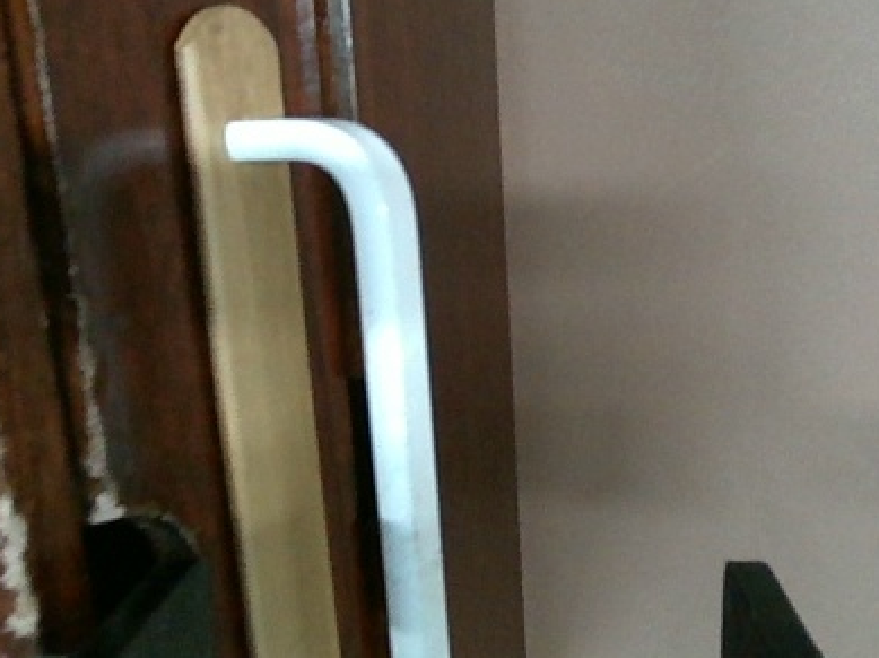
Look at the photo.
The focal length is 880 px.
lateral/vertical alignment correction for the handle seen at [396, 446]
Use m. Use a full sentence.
For the TCP to aim directly at the handle seen at [396, 446], the required in-plane correction is 0.013 meters left and 0.030 meters up.

